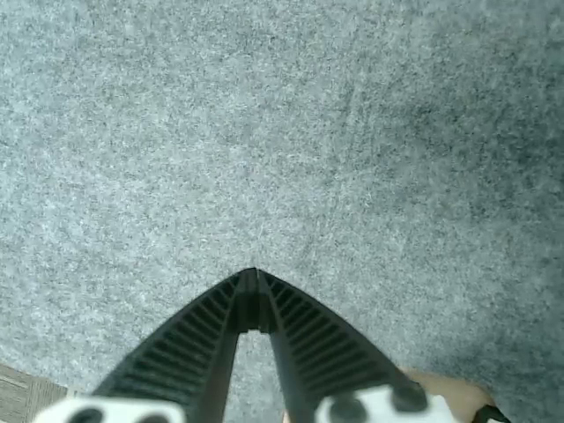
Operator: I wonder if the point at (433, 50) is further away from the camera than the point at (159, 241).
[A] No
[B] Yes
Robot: A
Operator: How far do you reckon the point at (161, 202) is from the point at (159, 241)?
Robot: 2.5 cm
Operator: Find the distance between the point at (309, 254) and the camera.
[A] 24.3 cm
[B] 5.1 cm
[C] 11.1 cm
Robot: A
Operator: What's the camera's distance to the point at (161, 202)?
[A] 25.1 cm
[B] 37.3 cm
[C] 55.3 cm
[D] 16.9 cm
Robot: A
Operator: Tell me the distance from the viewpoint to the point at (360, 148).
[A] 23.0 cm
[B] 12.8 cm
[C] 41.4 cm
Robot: A
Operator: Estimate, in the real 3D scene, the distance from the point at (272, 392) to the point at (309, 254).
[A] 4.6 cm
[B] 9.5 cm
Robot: B
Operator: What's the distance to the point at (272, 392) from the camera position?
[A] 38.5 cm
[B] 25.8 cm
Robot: B
